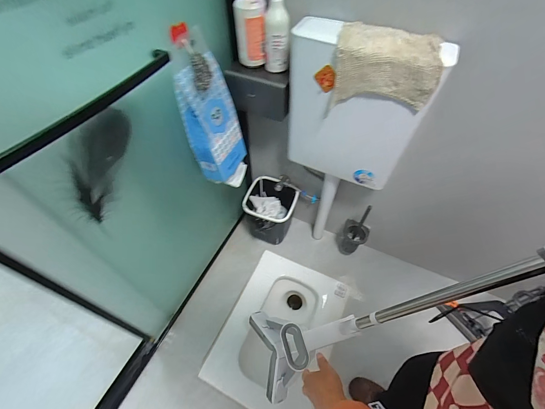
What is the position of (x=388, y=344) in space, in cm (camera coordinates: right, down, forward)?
(46.8, 56.2, 105.5)

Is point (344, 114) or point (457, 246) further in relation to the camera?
point (457, 246)

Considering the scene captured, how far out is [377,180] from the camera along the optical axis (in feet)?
2.90

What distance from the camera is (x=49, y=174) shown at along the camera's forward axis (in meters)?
0.49

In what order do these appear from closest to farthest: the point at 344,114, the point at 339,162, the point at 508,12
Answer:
1. the point at 508,12
2. the point at 344,114
3. the point at 339,162

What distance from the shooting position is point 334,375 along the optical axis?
1.439 ft

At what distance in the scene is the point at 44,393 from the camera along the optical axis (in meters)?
1.02

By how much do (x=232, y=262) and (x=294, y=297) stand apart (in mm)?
386

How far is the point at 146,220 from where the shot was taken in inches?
36.28

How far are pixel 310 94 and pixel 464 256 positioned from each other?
80.0 centimetres

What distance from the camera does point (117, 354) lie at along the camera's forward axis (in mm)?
1067

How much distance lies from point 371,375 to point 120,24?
1.33 metres

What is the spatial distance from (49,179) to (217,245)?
892mm

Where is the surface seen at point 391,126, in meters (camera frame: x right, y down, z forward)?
(0.331, -0.216, 0.728)

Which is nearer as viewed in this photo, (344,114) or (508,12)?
(508,12)

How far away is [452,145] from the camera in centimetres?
73.0

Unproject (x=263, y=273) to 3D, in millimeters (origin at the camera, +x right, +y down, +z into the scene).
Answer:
(-46, 348, 1316)

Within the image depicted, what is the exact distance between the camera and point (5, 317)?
114.5cm

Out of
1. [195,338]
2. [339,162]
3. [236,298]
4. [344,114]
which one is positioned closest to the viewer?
[344,114]

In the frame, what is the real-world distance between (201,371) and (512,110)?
132.5 centimetres

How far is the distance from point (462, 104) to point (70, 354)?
1.63m

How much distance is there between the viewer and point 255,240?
140.4 centimetres

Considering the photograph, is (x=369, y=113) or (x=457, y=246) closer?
(x=369, y=113)
